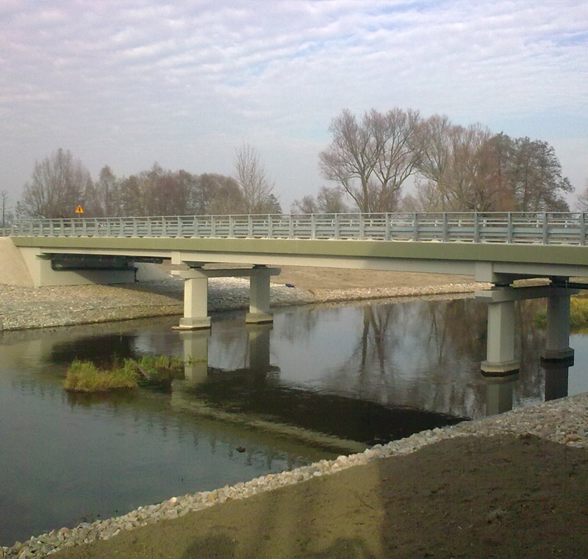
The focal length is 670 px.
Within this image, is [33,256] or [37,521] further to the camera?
[33,256]

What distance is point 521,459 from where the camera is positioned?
33.3 feet

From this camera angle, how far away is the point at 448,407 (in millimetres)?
18203

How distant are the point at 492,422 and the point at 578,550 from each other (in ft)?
25.1

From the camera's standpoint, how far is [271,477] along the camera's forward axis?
11156 mm

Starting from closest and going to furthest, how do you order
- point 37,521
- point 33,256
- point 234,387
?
point 37,521, point 234,387, point 33,256

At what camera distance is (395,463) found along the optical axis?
1069cm

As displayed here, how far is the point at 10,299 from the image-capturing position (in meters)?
36.0

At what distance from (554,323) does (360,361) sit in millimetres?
7187

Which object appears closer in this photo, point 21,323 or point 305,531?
point 305,531

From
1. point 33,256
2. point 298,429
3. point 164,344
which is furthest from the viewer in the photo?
point 33,256

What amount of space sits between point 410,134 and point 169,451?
46901 millimetres

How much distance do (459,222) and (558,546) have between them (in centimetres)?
1634

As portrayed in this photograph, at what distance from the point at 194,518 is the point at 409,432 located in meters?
7.97

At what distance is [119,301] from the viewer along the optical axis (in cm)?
3844

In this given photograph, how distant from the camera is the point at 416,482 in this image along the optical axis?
30.8 ft

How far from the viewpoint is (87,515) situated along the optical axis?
1049cm

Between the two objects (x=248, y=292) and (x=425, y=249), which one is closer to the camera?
(x=425, y=249)

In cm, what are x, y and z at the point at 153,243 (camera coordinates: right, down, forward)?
(-701, -182, 3344)

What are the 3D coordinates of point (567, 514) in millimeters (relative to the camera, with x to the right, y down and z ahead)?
(3081, 2649, 7535)

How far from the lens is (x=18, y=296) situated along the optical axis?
121 ft

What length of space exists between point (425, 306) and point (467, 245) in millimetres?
22776

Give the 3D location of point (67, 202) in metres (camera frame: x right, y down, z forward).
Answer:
(-25.59, -8.67, 75.38)
